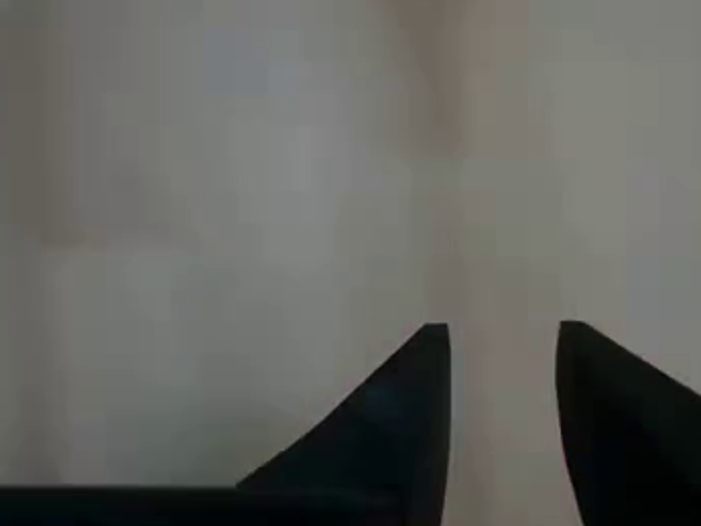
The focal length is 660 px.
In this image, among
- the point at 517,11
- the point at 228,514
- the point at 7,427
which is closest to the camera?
the point at 228,514

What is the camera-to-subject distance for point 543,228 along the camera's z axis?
0.676 feet

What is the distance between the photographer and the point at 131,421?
22.0 cm

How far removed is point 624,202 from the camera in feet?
0.67

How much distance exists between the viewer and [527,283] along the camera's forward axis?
20.8cm

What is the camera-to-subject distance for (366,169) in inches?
8.25

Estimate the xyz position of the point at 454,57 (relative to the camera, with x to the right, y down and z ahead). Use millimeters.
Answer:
(33, -65, 205)

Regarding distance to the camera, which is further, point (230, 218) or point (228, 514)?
point (230, 218)

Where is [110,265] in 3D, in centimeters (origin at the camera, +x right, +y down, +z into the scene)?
(-7.4, 0.0, 21.7)

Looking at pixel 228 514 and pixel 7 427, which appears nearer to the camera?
pixel 228 514

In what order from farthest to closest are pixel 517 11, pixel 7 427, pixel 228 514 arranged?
1. pixel 7 427
2. pixel 517 11
3. pixel 228 514

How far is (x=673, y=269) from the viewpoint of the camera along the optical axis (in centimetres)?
20.3

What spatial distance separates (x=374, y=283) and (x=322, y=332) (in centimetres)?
2.3

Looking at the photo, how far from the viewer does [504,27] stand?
20.3 cm

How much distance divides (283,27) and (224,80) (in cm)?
2.5

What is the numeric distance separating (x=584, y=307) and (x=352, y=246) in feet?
0.25

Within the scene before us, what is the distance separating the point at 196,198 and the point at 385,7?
3.32 inches

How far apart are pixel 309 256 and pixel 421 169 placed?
4.5 centimetres

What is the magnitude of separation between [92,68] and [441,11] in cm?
11.0

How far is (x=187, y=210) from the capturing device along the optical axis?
21.4 cm

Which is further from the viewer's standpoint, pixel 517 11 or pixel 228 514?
pixel 517 11

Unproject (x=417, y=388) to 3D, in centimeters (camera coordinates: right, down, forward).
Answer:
(0.8, 1.5, 8.0)

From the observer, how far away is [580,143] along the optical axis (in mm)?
204
